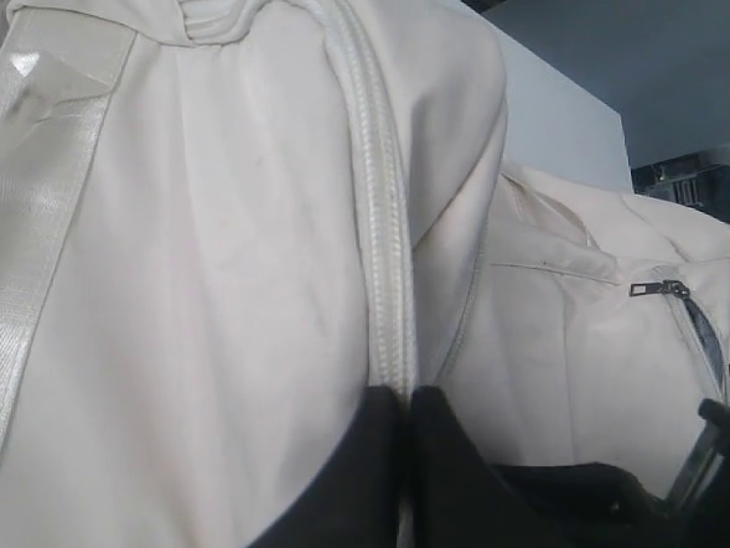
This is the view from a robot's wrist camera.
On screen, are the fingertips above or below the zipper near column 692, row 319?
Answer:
below
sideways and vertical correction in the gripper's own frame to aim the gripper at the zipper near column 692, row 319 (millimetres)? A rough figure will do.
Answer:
188 millimetres to the right, 94 millimetres down
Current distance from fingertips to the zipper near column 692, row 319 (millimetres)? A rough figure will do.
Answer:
330 millimetres
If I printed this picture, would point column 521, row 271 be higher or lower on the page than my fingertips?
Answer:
higher
